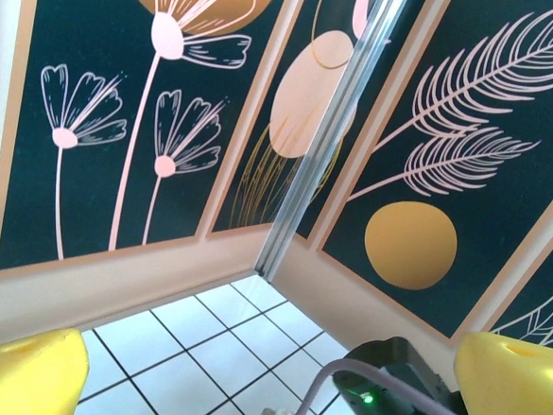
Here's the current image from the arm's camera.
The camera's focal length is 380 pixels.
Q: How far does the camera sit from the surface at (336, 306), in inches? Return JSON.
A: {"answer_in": 33.0}
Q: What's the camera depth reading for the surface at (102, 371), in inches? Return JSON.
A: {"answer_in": 18.7}
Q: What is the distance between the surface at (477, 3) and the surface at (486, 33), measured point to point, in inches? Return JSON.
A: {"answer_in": 2.2}
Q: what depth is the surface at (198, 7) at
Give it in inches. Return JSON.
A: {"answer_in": 17.0}
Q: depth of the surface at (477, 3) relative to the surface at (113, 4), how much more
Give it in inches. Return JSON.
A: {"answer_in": 11.5}
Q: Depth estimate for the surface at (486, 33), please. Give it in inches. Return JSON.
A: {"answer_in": 25.5}
